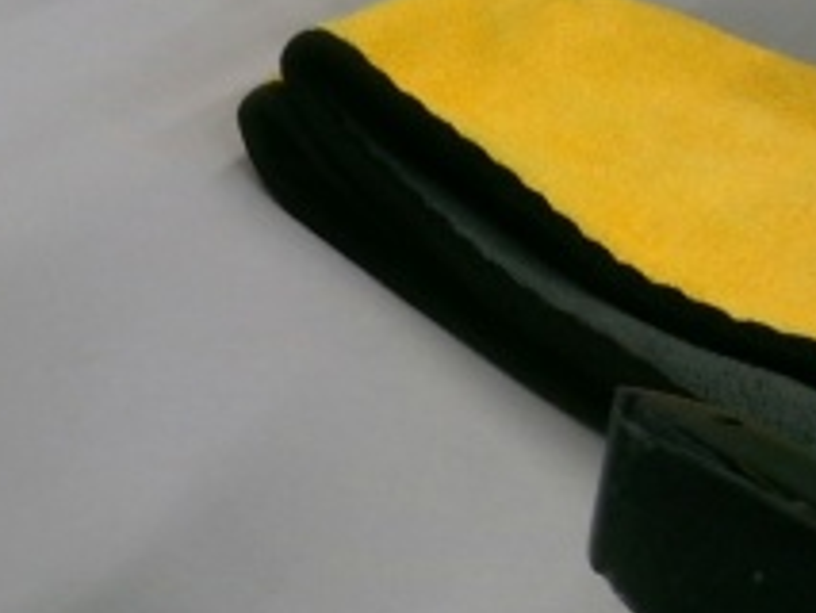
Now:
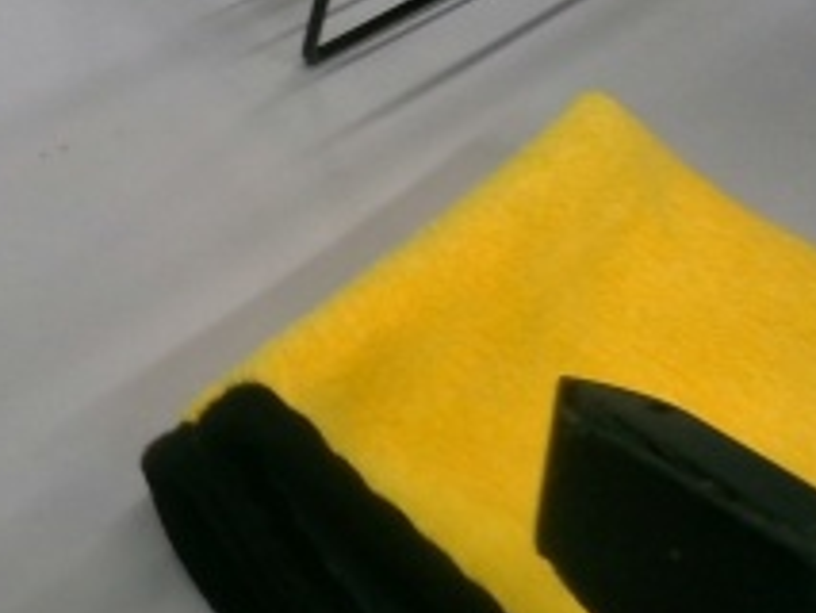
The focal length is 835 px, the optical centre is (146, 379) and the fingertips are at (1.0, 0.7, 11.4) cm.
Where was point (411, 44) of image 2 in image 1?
out of view
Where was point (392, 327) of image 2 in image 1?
[399, 27]
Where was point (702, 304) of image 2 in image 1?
[606, 40]
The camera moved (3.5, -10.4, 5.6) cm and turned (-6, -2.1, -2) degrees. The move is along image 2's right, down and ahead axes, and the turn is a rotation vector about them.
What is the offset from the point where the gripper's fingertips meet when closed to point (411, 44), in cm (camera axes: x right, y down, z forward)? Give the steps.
In image 1: out of view, so can't triangulate
Estimated depth ≈ 24.4 cm
Right of the camera = (x − centre x) × depth / focal length = (411 − 146) × 24.4 / 835 = 7.7 cm
Down from the camera = (y − centre y) × depth / focal length = (44 − 379) × 24.4 / 835 = -9.8 cm
From the fingertips = (right, down, depth) − fingertips = (7.7, -9.8, 24.4) − (1.0, 0.7, 11.4) = (6.7, -10.5, 13.0) cm
Would closing now pinch that exact spot? no
